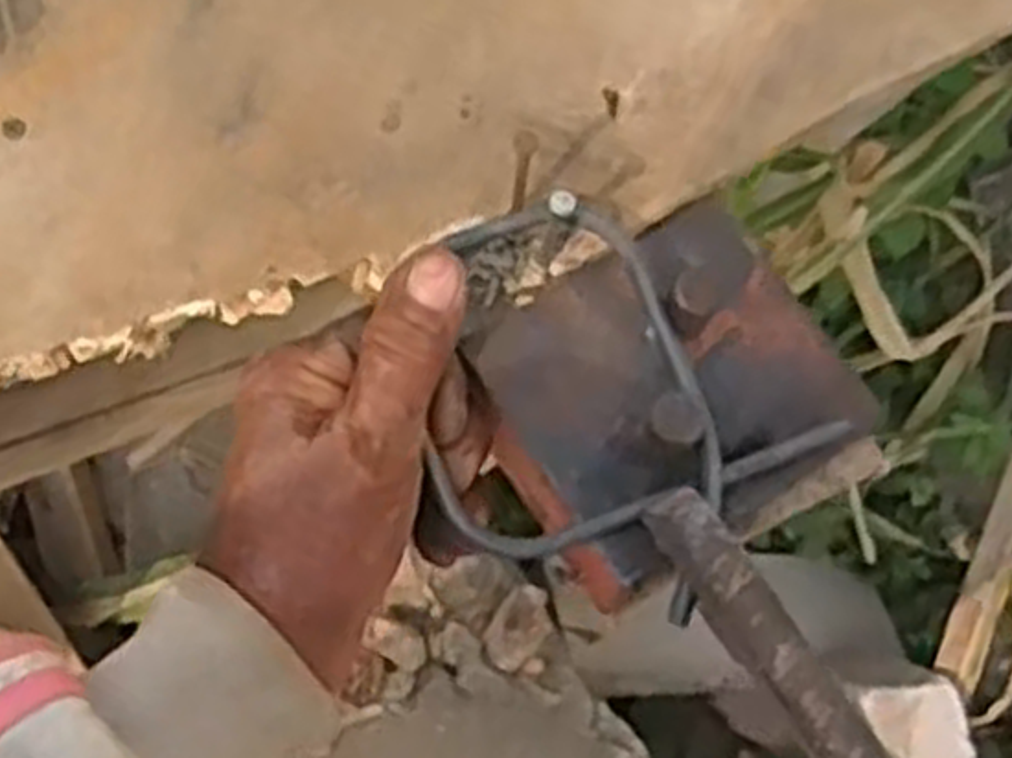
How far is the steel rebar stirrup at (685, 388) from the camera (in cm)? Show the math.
Opposite edges: (446, 235), (736, 482)
Real span: about 11.3 cm
Apparent span = sqrt((736 - 446)^2 + (482 - 235)^2) = 381 px
Focal length: about 1410 px
Depth = focal length * real span / apparent span = 1410 * 11.3 / 381 = 41.8 cm
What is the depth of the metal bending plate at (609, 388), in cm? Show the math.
Opposite edges: (579, 221), (782, 518)
Real span: about 10.7 cm
Apparent span = sqrt((782 - 579)^2 + (518 - 221)^2) = 360 px
Depth = focal length * real span / apparent span = 1410 * 10.7 / 360 = 41.9 cm
